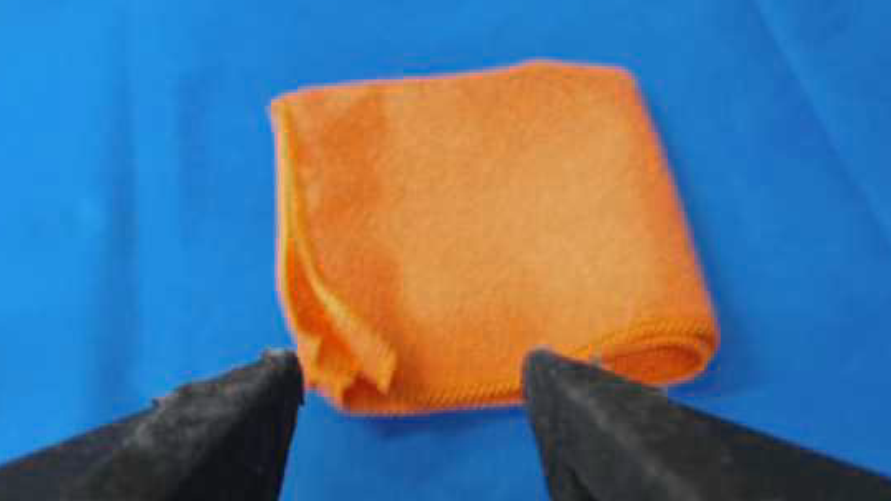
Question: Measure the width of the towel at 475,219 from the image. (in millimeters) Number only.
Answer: 144

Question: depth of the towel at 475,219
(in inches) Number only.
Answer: 15.3

